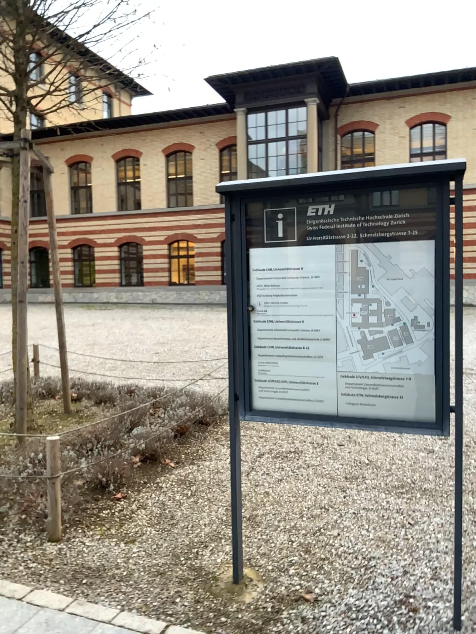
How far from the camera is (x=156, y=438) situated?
4391 millimetres

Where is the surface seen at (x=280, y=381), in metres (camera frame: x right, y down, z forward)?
(0.21, 0.34, 2.55)

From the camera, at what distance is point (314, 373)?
2498 mm

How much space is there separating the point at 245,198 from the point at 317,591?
1929 millimetres

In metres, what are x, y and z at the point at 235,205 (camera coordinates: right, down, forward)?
(-0.01, -0.50, 2.55)

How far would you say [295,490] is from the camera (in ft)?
11.9

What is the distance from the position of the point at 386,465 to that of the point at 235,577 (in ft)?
6.22

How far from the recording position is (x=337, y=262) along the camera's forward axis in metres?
2.43

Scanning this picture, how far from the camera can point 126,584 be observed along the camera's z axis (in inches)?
103

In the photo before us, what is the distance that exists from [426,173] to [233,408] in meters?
1.37

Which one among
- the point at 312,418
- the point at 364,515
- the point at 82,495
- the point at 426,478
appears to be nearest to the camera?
the point at 312,418

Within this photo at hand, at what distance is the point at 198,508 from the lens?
3418mm

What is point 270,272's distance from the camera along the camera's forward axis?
2.53 metres

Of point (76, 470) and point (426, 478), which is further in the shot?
point (426, 478)

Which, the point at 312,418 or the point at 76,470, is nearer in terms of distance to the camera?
the point at 312,418

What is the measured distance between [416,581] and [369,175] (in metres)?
2.00

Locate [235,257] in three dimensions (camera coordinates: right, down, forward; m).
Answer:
(-0.01, -0.26, 2.59)

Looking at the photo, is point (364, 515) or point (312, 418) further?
point (364, 515)

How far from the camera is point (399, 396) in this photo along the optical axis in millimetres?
2375

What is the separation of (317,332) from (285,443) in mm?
2314

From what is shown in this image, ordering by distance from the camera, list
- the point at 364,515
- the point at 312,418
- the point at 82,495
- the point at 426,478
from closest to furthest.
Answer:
the point at 312,418
the point at 364,515
the point at 82,495
the point at 426,478

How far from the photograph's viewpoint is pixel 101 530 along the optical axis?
10.2 feet

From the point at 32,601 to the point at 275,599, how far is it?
1.12 metres
